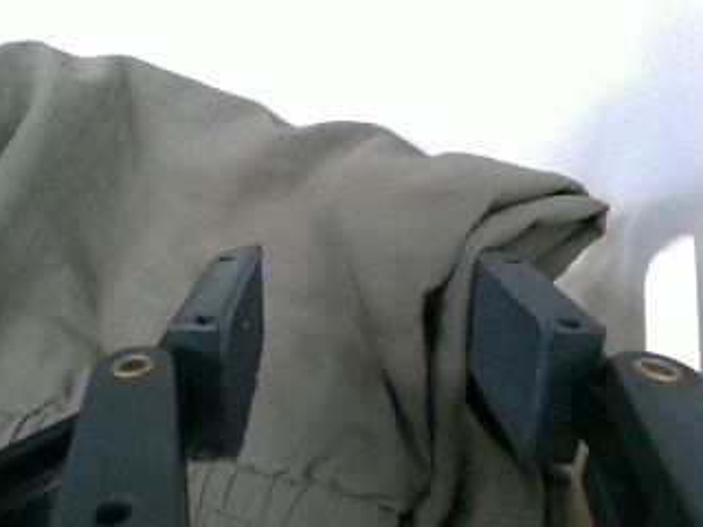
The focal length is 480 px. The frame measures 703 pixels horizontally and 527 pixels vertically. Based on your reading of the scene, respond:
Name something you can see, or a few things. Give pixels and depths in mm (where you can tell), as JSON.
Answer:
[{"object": "garment", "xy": [181, 198], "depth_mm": 176}, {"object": "handle cut-out", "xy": [671, 297]}]

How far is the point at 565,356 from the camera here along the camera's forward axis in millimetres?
72

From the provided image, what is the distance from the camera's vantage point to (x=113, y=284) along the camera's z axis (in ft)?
0.528

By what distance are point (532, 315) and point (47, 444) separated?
72mm

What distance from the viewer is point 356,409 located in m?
0.104

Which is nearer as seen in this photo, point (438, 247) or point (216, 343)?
point (216, 343)

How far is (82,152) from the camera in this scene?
0.530 feet

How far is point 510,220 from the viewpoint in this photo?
0.102 m

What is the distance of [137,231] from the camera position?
0.169 m

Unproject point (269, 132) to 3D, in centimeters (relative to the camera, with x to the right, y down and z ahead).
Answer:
(-3.1, -4.9, 17.9)

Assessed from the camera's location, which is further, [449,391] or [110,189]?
[110,189]

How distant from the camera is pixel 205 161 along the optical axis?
0.584 ft

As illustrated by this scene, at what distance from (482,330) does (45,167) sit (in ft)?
0.492

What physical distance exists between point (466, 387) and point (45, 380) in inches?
4.77

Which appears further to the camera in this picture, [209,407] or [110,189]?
[110,189]

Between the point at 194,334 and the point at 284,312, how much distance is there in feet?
0.254

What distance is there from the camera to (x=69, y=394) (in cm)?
13.7

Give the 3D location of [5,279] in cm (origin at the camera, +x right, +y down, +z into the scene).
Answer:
(-11.2, 0.5, 14.6)
